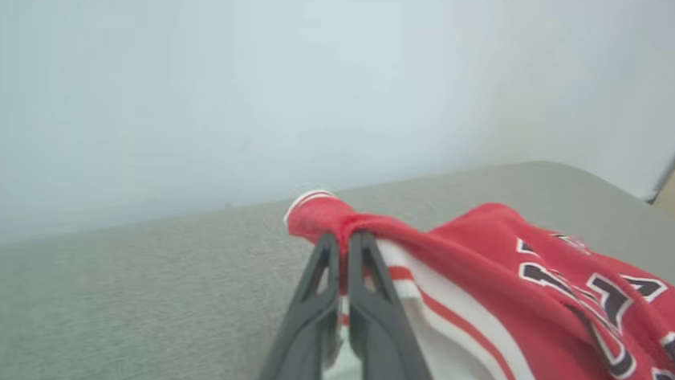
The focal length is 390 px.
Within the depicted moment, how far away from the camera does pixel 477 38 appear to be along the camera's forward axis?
0.596 m

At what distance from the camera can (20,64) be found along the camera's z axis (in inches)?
14.59

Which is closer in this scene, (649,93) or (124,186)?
(124,186)

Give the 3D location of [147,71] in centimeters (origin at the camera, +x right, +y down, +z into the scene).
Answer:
(-20.0, -12.4, 42.3)

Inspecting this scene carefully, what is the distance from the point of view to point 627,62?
2.552ft

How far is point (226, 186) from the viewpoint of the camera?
52.5 cm

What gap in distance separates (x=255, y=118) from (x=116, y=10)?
0.178 m

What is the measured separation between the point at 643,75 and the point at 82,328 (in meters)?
1.049

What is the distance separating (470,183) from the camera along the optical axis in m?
0.509

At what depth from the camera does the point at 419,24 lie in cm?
54.3

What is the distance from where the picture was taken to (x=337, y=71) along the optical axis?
52.1cm

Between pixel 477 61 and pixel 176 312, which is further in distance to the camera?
pixel 477 61

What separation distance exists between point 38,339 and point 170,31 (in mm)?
322

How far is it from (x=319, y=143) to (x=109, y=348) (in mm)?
393

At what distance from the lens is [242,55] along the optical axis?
18.13 inches

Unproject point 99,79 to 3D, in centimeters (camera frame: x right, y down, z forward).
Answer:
(-24.2, -11.2, 40.7)

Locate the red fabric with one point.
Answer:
[549, 286]

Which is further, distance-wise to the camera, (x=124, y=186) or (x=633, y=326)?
(x=124, y=186)
